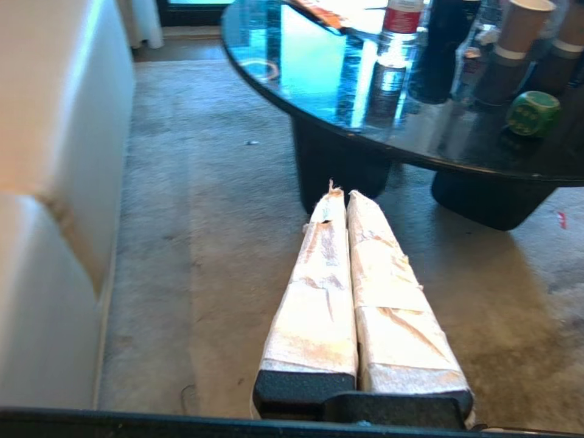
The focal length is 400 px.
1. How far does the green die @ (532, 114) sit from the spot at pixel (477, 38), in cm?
It's about 36.3 cm.
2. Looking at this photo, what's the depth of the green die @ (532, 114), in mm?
Close to 542 mm.
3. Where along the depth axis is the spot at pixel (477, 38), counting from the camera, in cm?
I'd estimate 81.6 cm.
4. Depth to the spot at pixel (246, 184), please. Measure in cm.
Roughly 113.6 cm from the viewpoint.
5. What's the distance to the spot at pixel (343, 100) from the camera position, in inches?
It's 24.5 in away.
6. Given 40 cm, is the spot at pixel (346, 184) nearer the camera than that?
no
